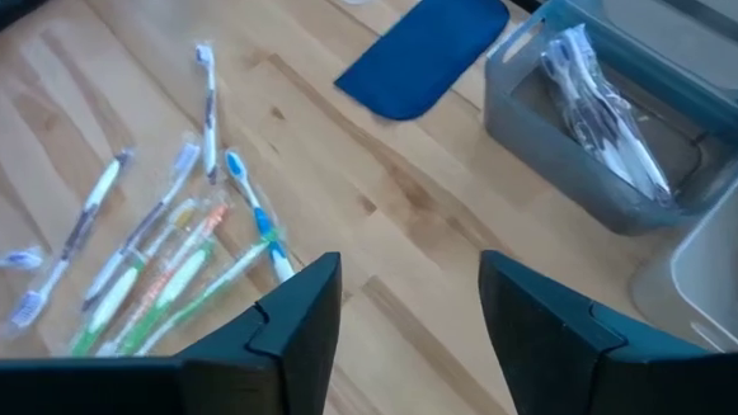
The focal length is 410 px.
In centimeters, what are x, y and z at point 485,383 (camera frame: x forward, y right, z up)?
(32.7, 9.3, -14.0)

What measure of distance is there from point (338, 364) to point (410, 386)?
0.062 meters

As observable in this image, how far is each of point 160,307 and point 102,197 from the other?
0.143 m

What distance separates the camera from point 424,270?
1.194 feet

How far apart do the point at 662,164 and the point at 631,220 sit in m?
0.088

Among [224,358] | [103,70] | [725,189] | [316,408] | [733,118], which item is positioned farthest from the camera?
[103,70]

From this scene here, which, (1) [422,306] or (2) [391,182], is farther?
(2) [391,182]

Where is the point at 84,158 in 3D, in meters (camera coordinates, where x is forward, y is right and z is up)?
(0.451, -0.307, 0.054)

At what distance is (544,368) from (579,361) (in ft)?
0.039

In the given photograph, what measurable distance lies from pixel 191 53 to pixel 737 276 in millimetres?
572

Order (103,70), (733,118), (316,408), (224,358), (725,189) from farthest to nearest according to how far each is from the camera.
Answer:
(103,70) > (733,118) > (725,189) > (316,408) > (224,358)

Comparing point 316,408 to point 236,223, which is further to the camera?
point 236,223

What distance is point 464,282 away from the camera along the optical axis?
0.356 metres

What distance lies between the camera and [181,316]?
371 mm

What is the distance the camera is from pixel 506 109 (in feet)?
1.131

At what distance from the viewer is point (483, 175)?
38.6 centimetres

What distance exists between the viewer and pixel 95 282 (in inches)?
15.51

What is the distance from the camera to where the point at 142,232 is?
0.407 meters

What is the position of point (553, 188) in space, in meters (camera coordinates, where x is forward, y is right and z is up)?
(0.373, 0.169, 0.018)

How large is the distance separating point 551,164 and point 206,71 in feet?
1.245

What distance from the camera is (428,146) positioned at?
404 mm

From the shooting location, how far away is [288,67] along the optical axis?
45.8 centimetres
